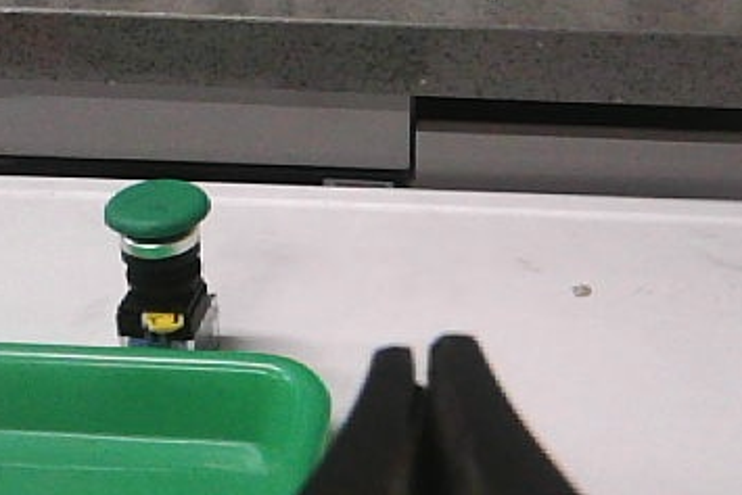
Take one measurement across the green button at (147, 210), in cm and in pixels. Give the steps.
True size ≈ 3.7 cm
Endpoints: (105, 210), (207, 210)
Apparent size = 207 − 105 = 102 px
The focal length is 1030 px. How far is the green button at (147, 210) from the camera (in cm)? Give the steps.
Distance from the camera = focal length × true size ÷ apparent size = 1030 × 3.7 ÷ 102 = 37.4 cm
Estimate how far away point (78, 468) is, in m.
0.36
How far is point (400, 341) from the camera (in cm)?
43.5
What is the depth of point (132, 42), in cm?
52.3
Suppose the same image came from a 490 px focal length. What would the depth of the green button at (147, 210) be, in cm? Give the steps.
Distance from the camera = focal length × true size ÷ apparent size = 490 × 3.7 ÷ 102 = 17.8 cm
